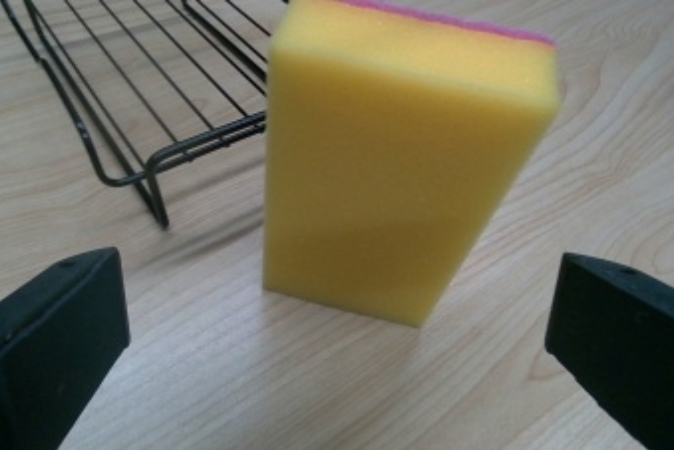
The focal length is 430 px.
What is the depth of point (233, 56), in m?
0.292
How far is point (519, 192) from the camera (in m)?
0.234
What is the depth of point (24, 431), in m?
0.061
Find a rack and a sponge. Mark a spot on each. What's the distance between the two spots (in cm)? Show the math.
Rack: at (140, 110), depth ~ 25.2 cm
Sponge: at (398, 168), depth ~ 11.9 cm
Offset across the image ~ 13.1 cm
Depth offset = 25.2 - 11.9 = 13.3 cm
Distance = sqrt(offset across the image**2 + depth offset**2) = sqrt(13.1**2 + 13.3**2) = 18.7 cm
